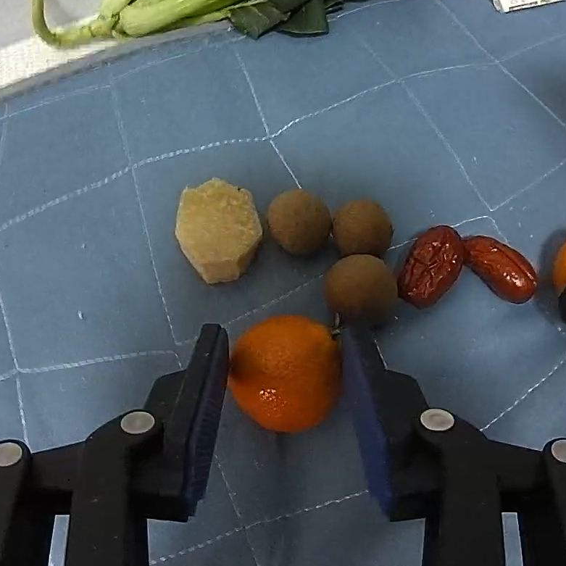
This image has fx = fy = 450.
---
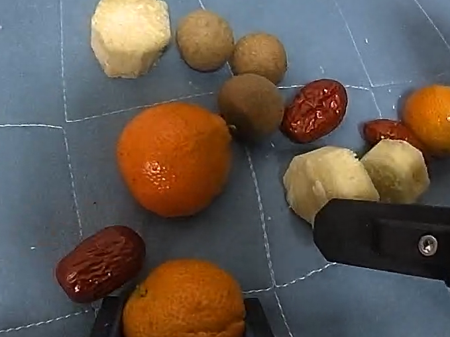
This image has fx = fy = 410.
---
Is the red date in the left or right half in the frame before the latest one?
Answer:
Right.
